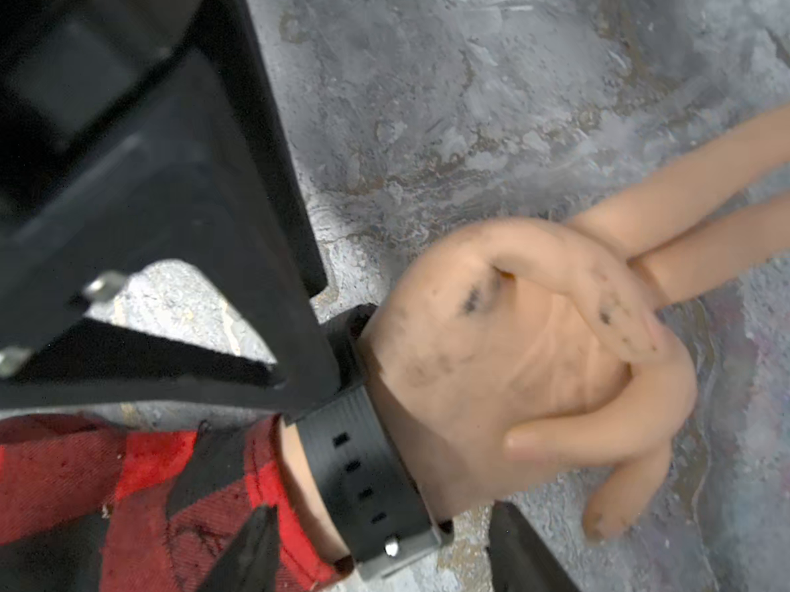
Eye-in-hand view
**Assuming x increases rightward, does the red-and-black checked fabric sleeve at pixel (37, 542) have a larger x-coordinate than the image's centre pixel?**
no

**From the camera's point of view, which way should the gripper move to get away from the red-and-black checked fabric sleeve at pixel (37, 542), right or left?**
right

